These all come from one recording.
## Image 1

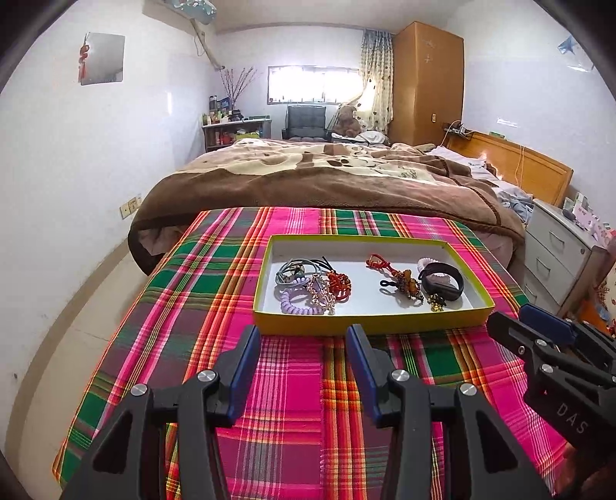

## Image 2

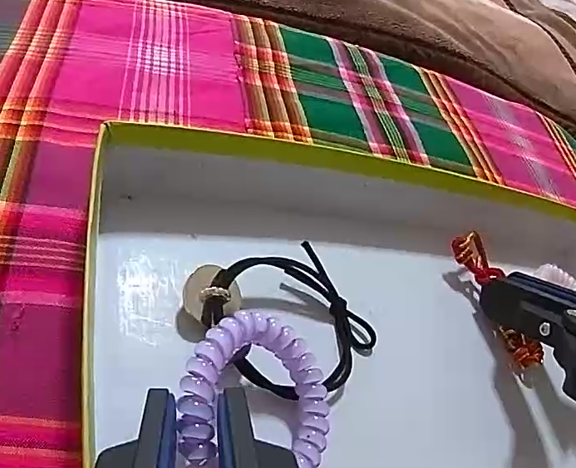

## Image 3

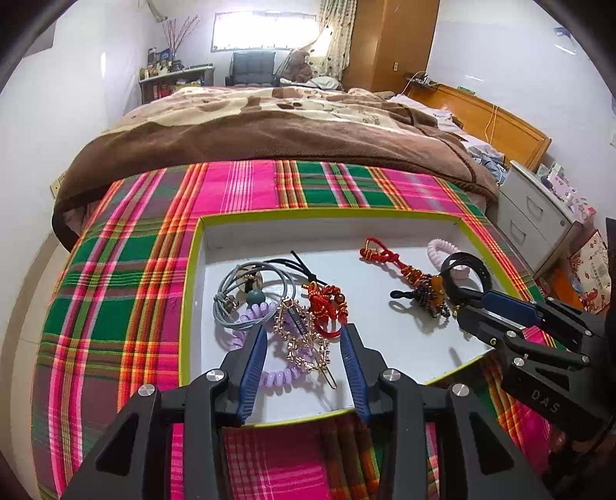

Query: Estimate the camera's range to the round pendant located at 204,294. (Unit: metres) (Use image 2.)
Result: Around 0.157 meters
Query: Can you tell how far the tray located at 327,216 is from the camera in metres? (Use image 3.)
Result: Around 0.202 meters
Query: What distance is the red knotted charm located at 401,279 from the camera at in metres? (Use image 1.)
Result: Around 0.271 meters
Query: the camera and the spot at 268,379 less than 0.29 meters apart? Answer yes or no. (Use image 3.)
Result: Yes
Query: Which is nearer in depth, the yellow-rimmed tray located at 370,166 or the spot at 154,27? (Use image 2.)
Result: The yellow-rimmed tray located at 370,166
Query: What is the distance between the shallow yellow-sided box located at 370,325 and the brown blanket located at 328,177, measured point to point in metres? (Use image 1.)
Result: Around 0.772 meters
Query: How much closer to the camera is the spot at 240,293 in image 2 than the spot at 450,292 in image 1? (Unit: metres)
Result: 0.090 meters
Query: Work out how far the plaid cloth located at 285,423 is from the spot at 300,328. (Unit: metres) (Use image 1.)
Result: Around 0.092 meters
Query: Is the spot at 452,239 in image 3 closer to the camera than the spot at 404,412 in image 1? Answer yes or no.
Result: No
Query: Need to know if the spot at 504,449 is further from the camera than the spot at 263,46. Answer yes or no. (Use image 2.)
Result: No
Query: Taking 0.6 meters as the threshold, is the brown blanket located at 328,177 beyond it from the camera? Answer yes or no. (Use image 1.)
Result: Yes
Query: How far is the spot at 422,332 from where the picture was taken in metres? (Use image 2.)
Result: Around 0.197 meters
